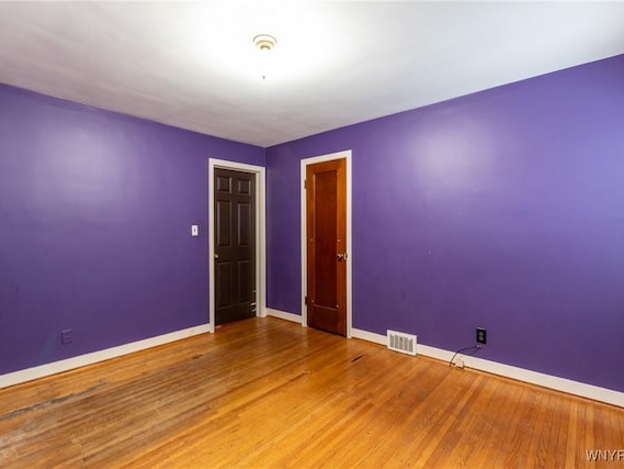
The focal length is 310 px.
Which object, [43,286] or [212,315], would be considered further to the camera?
[212,315]

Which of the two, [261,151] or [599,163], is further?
[261,151]

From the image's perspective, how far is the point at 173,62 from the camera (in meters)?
2.25

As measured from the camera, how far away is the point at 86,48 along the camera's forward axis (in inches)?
80.5

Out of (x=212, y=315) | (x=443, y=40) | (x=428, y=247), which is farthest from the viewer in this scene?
(x=212, y=315)

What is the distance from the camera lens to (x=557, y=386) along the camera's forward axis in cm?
259

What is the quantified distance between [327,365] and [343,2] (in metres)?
2.88

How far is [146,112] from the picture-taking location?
3227 millimetres

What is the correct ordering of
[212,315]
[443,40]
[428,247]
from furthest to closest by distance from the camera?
[212,315] → [428,247] → [443,40]

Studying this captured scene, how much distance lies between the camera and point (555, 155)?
8.52 feet

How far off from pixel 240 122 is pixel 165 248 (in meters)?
1.72

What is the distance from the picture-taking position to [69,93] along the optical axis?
2727mm

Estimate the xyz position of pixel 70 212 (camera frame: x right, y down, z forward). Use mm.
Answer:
(-2322, -211, 2900)

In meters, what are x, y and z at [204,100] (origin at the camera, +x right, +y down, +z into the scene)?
(-1.03, -1.28, 2.93)

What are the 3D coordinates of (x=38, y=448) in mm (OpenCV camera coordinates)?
(-1686, 1318, 1853)

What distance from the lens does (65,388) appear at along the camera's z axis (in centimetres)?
256

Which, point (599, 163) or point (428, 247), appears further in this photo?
point (428, 247)

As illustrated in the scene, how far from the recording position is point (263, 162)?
473 cm

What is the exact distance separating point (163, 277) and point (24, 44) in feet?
7.82

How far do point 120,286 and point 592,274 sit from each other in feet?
14.0

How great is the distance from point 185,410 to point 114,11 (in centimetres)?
261

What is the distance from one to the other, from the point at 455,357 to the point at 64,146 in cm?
426

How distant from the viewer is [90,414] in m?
2.20
